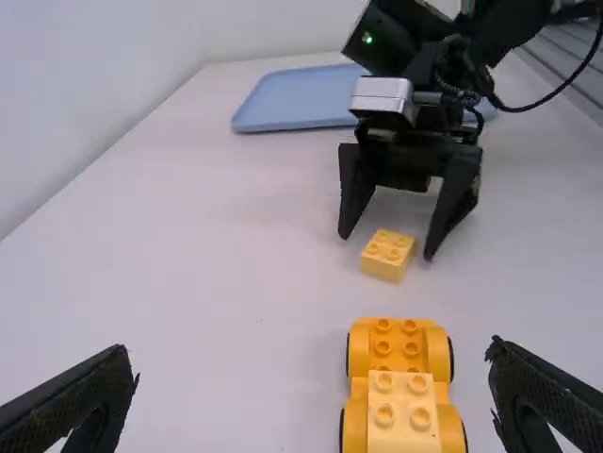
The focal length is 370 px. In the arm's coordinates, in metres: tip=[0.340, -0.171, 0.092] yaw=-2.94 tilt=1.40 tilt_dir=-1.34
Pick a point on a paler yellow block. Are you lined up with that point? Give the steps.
Paler yellow block: at (403, 416)
Where the gripper would land, going straight down: below the image
Error right in the image ≈ 0.026 m
Error up in the image ≈ 0.029 m
Image right, in the arm's axes = (cos(yaw), sin(yaw)) = (cos(-2.94), sin(-2.94)) = (-0.980, -0.200)
Image up, in the arm's axes = (-sin(yaw), cos(yaw)) = (0.200, -0.980)
Move = error right × image right + error up × image up = 0.026 × (-0.980, -0.200) + 0.029 × (0.200, -0.980) = (-0.020, -0.034) m
Target = tip + move = (0.340, -0.171) + (-0.020, -0.034) = (0.320, -0.205) m
Distance to move = √((-0.020)² + (-0.034)²) = 0.039 m
Lined up (within 0.02 m)? 0.039 ≥ 0.02, so no
